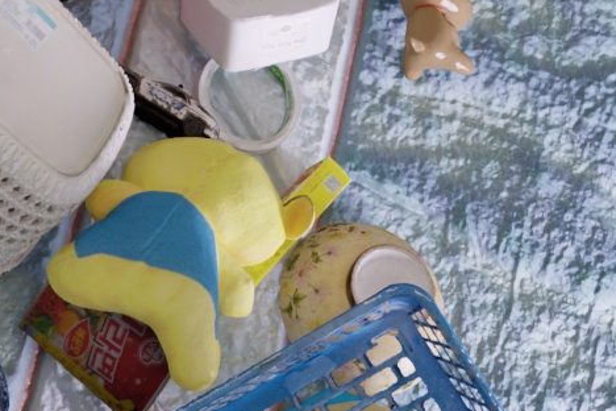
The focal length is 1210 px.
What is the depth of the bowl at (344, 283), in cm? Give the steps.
Edge pixels: (277, 295), (442, 295)
Actual size ≈ 13.1 cm
Size in the image = 442 − 277 = 165 px
Distance = focal length × actual size ÷ size in the image = 1210 × 13.1 ÷ 165 = 96.1 cm
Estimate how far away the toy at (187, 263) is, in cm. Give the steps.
Edge pixels: (303, 195), (182, 388)
Actual size ≈ 16.4 cm
Size in the image = √((303 − 182)² + (388 − 195)²) = 228 px
Distance = focal length × actual size ÷ size in the image = 1210 × 16.4 ÷ 228 = 87.0 cm
